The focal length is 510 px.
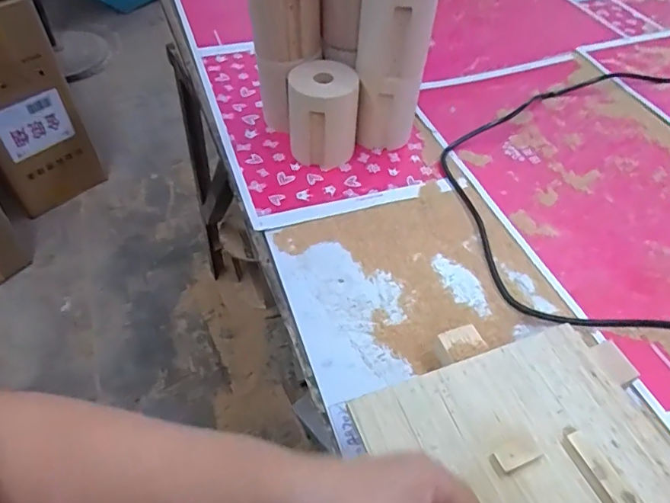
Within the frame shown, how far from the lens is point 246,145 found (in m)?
0.653

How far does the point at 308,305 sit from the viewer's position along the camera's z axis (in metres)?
0.482

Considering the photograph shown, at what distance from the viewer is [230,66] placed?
0.783 m

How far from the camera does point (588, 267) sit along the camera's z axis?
20.97 inches

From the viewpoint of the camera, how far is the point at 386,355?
0.453 m

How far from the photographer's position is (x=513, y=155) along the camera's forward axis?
65.2 centimetres

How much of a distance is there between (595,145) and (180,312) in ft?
3.234

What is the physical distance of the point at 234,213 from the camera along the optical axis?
1181 mm

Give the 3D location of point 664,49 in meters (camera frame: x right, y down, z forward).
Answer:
(0.539, -0.331, 0.832)

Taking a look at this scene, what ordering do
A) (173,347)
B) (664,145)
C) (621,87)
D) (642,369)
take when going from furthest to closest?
(173,347) > (621,87) > (664,145) > (642,369)

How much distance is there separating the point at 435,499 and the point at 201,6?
3.040 feet

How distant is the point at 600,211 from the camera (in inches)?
23.38

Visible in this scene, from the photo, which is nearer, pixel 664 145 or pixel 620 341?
pixel 620 341

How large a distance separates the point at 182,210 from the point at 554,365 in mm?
1316

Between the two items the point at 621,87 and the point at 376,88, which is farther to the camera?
the point at 621,87

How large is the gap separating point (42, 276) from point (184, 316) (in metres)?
0.432

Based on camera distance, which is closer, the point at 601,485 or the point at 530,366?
the point at 601,485

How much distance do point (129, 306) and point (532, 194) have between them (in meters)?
1.031

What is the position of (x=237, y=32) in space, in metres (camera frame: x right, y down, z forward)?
(-0.196, -0.439, 1.018)

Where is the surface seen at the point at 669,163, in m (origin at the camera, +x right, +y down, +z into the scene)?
(0.426, -0.112, 0.648)

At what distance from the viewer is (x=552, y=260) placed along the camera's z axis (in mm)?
537

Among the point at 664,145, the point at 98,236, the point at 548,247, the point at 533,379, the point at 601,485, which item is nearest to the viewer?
the point at 601,485

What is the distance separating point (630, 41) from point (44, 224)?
1.510 m
